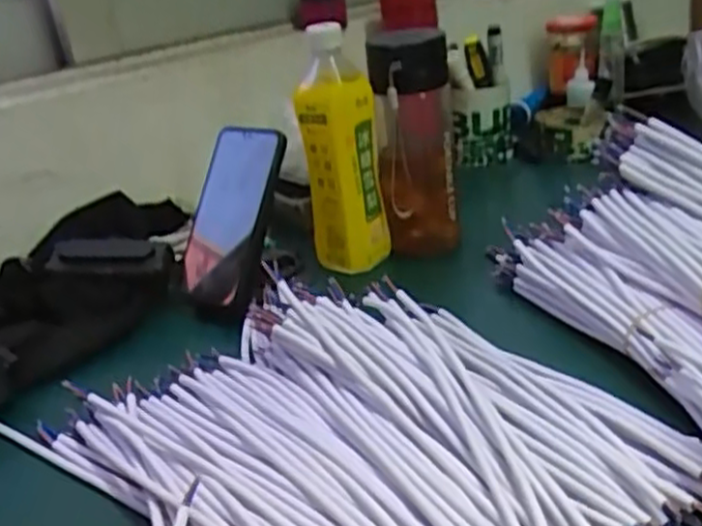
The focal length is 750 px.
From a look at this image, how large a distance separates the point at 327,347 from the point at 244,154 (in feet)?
0.78

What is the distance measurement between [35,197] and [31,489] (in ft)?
1.04

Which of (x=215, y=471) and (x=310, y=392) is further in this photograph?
(x=310, y=392)

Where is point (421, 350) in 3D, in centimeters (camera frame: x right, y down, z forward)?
(4.7, 5.8, 49.6)

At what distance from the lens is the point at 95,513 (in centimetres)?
45.2

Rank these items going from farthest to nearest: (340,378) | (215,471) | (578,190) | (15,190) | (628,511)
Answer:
(15,190) → (578,190) → (340,378) → (215,471) → (628,511)

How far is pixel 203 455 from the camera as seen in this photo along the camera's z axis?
1.471ft

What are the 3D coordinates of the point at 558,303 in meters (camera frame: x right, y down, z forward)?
(0.163, 0.032, 0.587)

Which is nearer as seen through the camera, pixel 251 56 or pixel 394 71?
pixel 394 71

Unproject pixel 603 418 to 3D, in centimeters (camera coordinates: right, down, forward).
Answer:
(14.9, 9.2, 44.2)

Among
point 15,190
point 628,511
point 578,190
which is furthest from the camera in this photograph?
point 15,190

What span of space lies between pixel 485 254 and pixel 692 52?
0.51 metres

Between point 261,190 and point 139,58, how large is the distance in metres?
0.23

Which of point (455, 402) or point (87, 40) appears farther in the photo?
point (87, 40)

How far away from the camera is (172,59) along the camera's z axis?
2.525 ft

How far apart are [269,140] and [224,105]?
12.8 cm

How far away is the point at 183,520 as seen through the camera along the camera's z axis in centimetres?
38.8

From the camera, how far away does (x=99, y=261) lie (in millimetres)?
660

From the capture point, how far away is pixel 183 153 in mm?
755

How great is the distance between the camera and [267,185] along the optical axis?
2.181ft

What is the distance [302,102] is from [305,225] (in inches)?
6.14

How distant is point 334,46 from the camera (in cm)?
62.5

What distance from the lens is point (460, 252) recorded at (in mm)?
714
